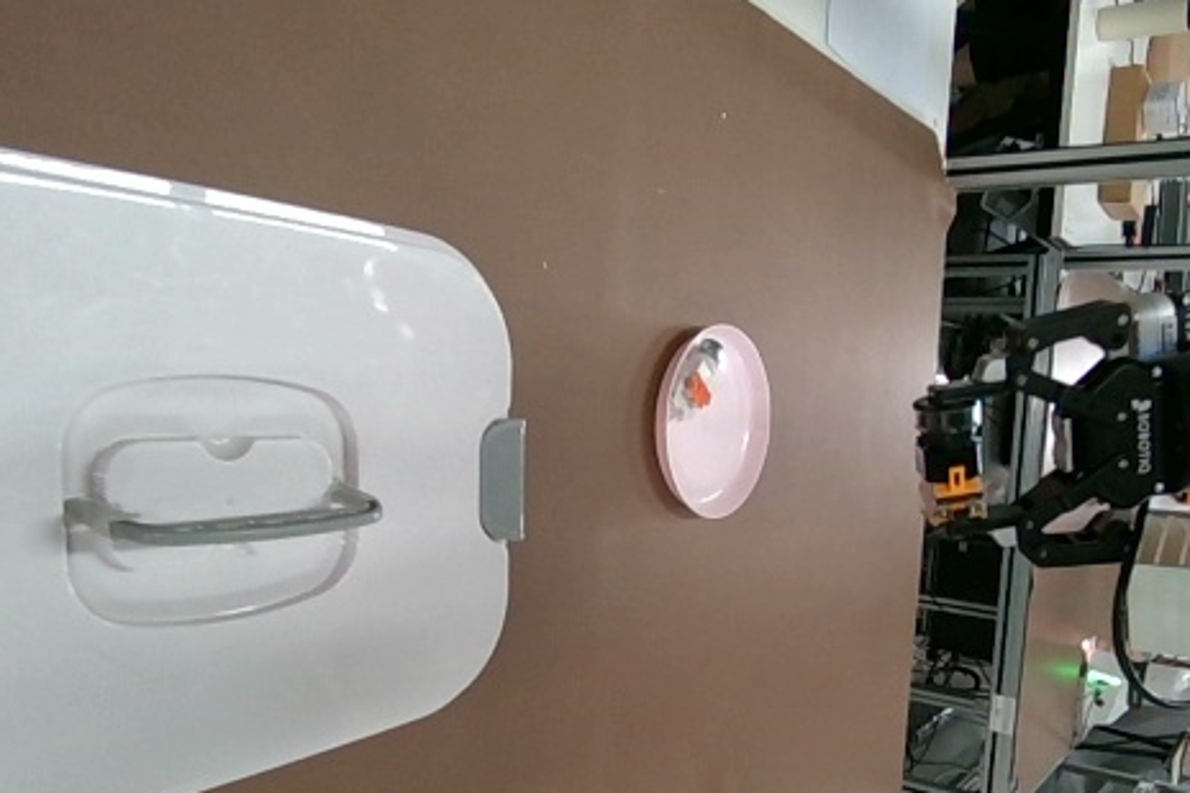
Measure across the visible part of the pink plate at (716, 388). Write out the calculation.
True size ≈ 18.1 cm
Edge pixels: (712, 327), (712, 517)
Size in the image = 517 - 327 = 190 px
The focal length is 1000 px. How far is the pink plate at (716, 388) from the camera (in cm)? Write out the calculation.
Depth = focal length · true size / size in the image = 1000 · 18.1 / 190 = 95.3 cm
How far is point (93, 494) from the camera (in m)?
0.35
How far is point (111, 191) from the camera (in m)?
0.34
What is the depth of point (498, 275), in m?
0.71
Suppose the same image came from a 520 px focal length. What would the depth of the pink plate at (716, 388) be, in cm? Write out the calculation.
Depth = focal length · true size / size in the image = 520 · 18.1 / 190 = 49.5 cm
